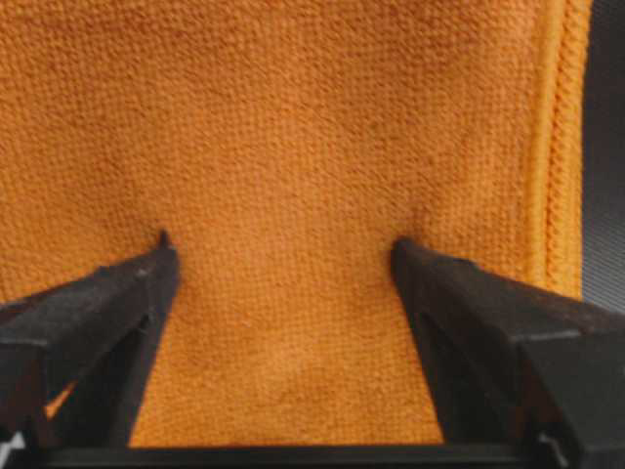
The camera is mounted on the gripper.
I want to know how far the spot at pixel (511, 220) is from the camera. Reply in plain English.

In this image, the depth of the spot at pixel (511, 220) is roughly 14.5cm.

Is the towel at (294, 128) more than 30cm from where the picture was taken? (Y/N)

N.

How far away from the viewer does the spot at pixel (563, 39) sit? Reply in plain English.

In camera coordinates, the spot at pixel (563, 39) has a depth of 11.9cm.

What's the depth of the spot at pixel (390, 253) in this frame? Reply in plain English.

Relative to the camera, the spot at pixel (390, 253) sits at a depth of 15.9cm.

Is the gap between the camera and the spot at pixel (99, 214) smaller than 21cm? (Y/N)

Y.

